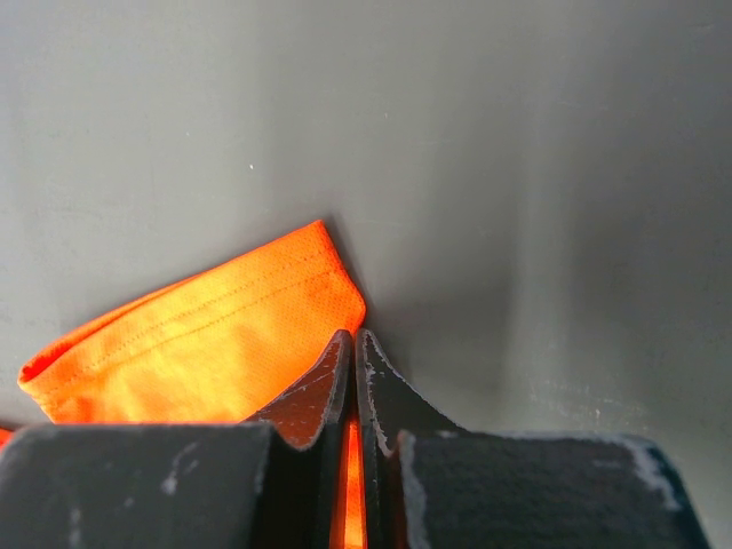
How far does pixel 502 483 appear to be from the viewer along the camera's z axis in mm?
31

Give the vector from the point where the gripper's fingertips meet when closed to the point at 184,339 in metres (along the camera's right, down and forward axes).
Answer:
(-0.065, 0.003, 0.021)

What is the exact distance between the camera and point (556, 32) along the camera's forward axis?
11.3cm

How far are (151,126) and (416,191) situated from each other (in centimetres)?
10.1

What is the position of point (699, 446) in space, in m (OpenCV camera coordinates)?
(0.092, 0.047, 0.122)

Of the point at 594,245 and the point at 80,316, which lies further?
the point at 80,316

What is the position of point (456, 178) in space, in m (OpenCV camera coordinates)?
(0.026, -0.029, 0.129)

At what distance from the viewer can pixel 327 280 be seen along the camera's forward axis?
0.485 ft

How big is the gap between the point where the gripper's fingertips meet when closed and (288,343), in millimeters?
25

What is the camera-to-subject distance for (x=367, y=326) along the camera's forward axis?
14.9 centimetres

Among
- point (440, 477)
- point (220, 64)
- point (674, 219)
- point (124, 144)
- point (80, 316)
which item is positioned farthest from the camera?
point (80, 316)

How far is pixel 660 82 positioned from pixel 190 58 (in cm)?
13.9

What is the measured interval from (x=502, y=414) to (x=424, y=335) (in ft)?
0.113

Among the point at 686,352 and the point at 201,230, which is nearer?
the point at 686,352

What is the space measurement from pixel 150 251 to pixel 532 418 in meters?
0.150

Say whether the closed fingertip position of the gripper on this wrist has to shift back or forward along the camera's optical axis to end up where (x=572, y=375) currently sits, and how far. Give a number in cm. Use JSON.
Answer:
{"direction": "back", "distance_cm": 1.9}

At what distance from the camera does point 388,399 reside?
8.9cm

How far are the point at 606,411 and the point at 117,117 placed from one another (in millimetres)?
193

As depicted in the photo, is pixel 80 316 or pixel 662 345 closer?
pixel 662 345

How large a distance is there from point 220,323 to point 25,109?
121 millimetres

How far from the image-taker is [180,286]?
0.167m

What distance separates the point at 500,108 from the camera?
0.396ft

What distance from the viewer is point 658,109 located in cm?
10.9

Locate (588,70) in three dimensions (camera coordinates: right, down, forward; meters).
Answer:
(0.056, -0.053, 0.112)

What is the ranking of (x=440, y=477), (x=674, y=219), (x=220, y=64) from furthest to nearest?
(x=220, y=64) > (x=674, y=219) > (x=440, y=477)

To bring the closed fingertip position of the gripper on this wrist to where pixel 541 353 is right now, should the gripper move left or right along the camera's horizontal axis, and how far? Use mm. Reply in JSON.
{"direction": "right", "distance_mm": 55}

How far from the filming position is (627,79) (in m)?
0.110
